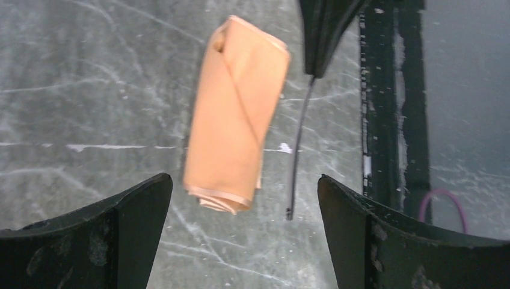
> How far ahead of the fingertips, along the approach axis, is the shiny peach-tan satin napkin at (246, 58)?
It's 246 mm.
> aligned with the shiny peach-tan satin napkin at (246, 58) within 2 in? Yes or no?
no
